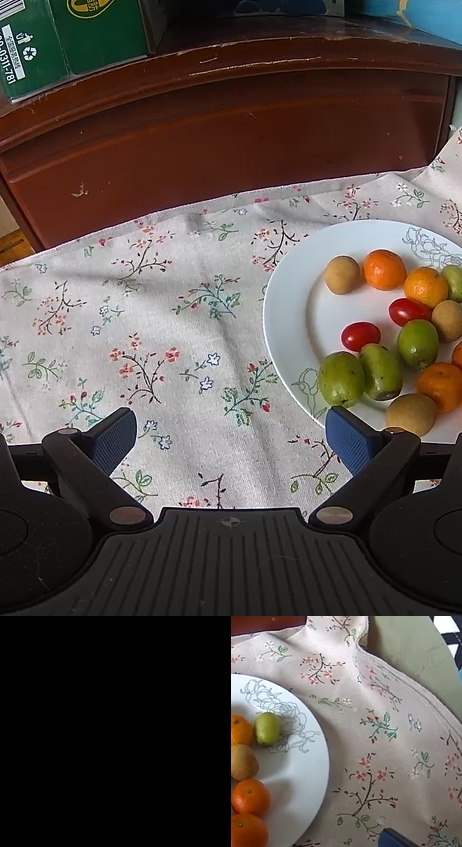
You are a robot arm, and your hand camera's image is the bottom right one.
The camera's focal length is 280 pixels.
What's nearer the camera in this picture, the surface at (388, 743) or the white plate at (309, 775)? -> The white plate at (309, 775).
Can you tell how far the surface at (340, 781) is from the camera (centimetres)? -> 23.9 cm.
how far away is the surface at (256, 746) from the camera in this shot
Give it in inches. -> 9.5 in.
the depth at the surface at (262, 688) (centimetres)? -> 27.4 cm.
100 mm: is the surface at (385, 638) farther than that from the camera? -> Yes.
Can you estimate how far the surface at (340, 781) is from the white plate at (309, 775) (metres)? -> 0.028 m.
